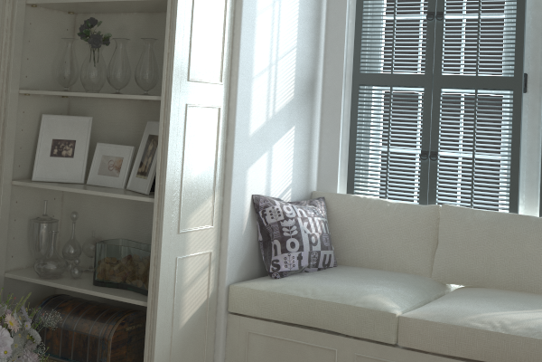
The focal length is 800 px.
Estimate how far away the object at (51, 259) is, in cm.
353.9
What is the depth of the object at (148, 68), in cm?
350.5
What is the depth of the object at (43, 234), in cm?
367.1
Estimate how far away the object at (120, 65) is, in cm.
358.4
